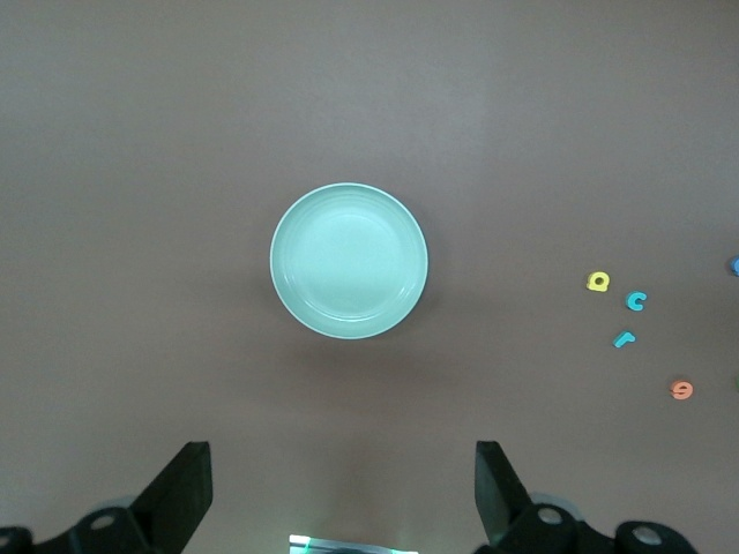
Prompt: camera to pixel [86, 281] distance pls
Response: 60.5 cm

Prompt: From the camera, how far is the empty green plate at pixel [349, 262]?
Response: 58.3 cm

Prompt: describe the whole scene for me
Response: A round pale teal plate sits empty on a plain grey-brown surface. A few small colourful letter-shaped pieces are scattered to the right, some cut off by the frame edge. Two black gripper fingers reach in from the bottom corners.

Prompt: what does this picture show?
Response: A view from above of an empty light teal plate and some small coloured letters on a grey-brown surface, with black gripper fingers at the bottom.

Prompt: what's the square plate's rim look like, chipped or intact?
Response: It's round, not square; rim looks intact.

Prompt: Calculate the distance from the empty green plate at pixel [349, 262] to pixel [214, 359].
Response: 23.6 cm

